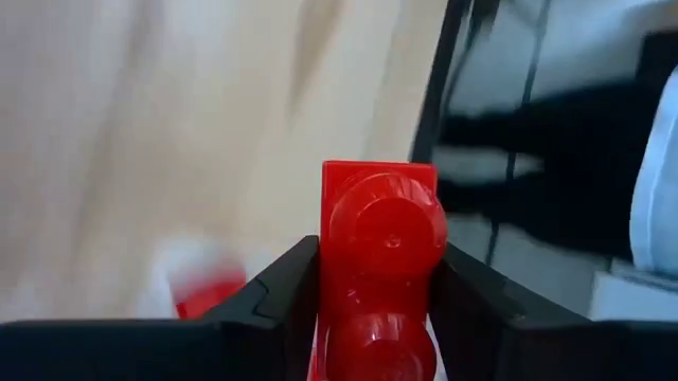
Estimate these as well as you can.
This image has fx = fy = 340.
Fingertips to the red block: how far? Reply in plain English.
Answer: It's 3.0 centimetres.
